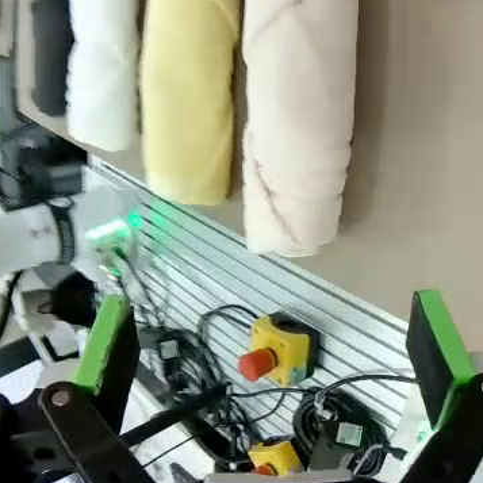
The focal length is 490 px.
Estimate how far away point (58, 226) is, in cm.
85.8
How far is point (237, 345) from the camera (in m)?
0.763
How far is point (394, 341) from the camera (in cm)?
55.2
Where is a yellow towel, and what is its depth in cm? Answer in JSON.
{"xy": [194, 3], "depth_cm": 38.1}
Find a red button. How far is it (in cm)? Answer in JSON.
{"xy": [255, 364], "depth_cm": 59.3}
